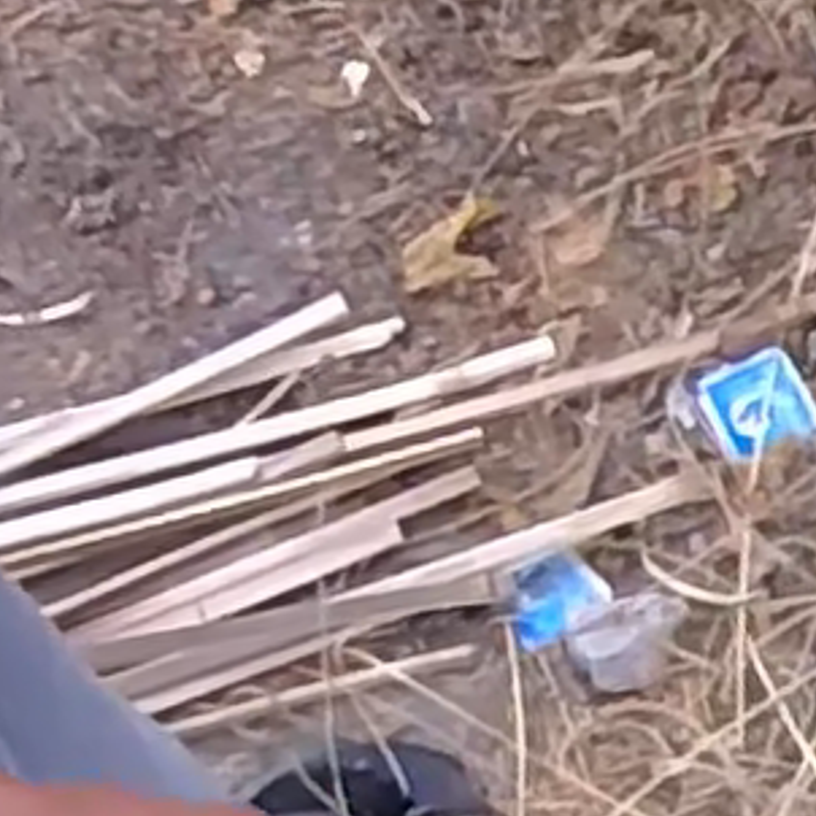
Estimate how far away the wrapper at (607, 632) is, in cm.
96.3
